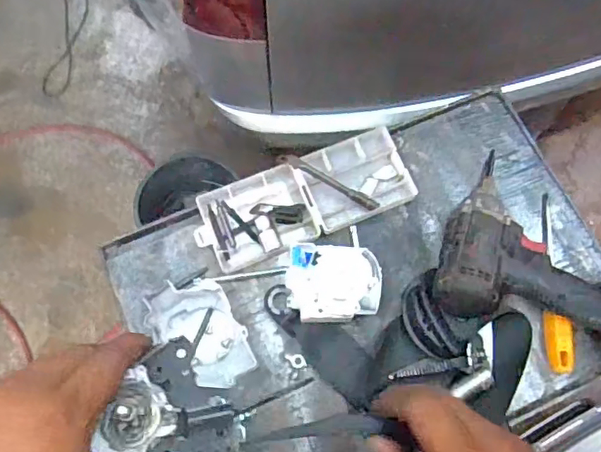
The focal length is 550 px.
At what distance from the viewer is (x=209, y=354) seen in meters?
0.535

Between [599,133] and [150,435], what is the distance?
154.7cm

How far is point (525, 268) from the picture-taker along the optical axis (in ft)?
1.651

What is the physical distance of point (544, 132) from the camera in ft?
5.006

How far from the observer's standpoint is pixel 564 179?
1497mm

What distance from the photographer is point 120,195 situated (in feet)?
4.988

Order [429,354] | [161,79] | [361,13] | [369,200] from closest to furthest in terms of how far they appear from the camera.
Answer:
[429,354] < [369,200] < [361,13] < [161,79]

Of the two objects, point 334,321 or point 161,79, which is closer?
point 334,321

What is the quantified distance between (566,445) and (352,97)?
0.853 m

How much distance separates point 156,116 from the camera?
158.5cm

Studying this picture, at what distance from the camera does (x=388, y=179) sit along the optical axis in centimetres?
58.8

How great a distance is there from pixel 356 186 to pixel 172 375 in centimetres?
30.7

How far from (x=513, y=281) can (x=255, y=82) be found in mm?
742

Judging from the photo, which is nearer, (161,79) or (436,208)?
(436,208)

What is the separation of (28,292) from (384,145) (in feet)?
3.943

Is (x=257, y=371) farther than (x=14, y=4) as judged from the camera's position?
No

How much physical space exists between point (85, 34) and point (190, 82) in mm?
382

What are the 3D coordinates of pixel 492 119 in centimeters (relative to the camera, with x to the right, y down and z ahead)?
(21.7, -12.1, 61.1)

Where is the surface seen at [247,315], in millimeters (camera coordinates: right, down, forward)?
(-52, 89, 551)

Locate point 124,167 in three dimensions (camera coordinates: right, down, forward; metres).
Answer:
(-0.492, -0.164, 1.540)

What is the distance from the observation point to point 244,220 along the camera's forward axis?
22.34 inches

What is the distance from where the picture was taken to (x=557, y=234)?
0.565m

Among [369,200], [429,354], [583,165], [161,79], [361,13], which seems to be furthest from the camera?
[161,79]
